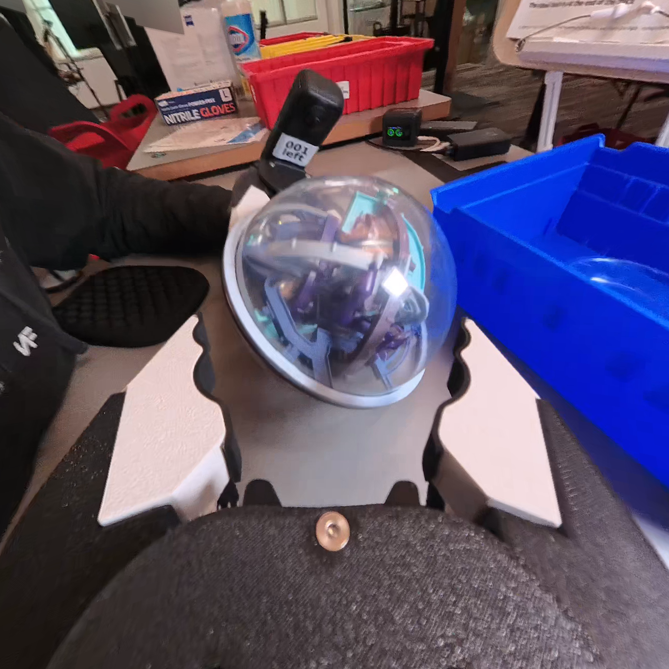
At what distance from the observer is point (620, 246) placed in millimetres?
301

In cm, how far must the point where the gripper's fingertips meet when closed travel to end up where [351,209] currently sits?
5.5

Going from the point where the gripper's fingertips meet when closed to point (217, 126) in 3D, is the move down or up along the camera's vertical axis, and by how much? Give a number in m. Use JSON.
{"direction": "up", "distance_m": 0.536}

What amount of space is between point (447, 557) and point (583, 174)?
0.43 meters

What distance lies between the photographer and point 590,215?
316 millimetres

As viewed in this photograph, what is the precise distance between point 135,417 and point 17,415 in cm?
26.9

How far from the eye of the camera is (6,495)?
21.2cm

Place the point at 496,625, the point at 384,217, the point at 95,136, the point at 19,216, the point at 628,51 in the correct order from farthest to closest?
the point at 95,136 > the point at 19,216 > the point at 628,51 > the point at 384,217 > the point at 496,625

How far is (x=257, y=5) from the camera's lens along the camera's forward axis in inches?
196.49

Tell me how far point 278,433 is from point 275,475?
1.25 inches

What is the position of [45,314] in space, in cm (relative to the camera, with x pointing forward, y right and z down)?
(27.9, -28.8, -2.0)

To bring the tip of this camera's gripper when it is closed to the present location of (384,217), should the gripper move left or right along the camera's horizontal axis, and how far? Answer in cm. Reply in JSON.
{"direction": "right", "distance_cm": 2.7}

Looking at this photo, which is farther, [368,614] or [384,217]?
[384,217]

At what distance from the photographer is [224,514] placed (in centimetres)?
5.2

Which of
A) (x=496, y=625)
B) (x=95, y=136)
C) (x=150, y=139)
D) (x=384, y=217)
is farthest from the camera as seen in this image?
(x=95, y=136)

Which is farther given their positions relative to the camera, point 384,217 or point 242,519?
point 384,217

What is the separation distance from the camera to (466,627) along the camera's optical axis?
4.0 cm

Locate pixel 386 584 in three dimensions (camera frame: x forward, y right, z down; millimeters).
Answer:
(44, 8, 39)

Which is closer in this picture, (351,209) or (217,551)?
(217,551)

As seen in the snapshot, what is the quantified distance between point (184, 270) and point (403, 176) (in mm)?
412

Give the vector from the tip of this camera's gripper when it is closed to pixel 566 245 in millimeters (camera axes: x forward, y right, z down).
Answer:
(183, 278, -92)

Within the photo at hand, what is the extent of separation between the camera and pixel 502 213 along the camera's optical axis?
30.1cm

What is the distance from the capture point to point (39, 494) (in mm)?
59

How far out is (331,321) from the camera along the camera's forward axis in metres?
0.15

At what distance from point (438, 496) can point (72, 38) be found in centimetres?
721.8

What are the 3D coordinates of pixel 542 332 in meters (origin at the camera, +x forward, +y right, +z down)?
(0.210, 0.156, -0.001)

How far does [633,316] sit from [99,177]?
1.798ft
